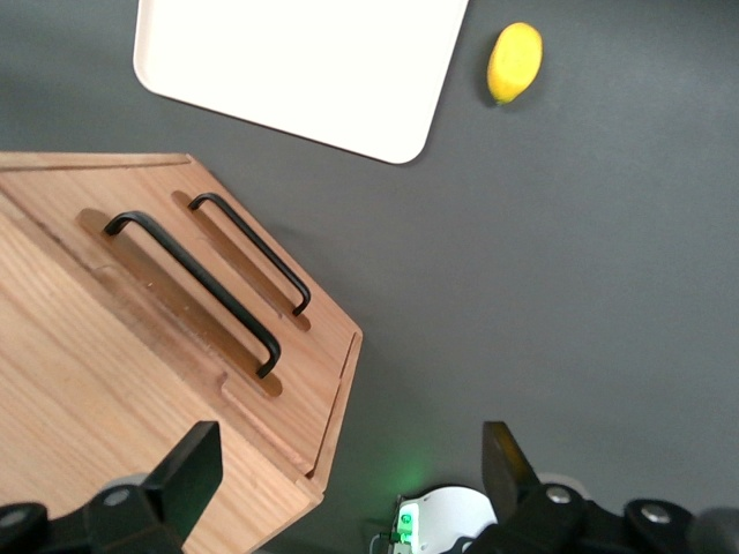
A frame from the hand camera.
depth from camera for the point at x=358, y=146 Approximately 57.0 cm.
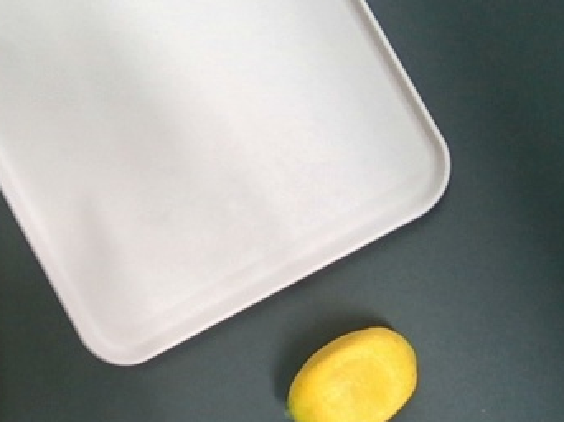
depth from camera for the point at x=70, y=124 Approximately 43.4 cm.
